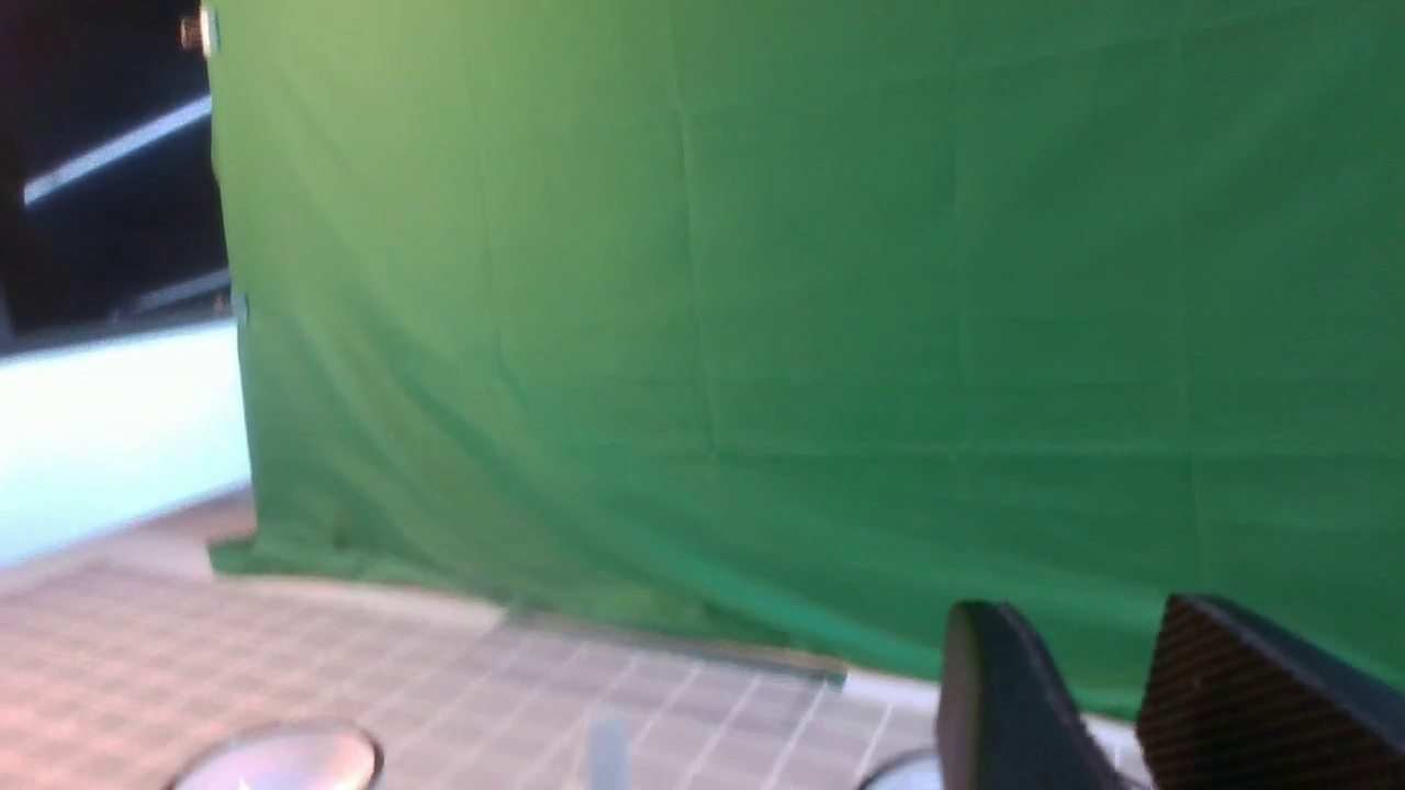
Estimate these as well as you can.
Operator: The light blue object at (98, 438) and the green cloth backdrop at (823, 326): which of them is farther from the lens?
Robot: light blue object
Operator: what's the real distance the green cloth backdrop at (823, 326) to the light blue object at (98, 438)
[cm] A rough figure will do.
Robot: 92
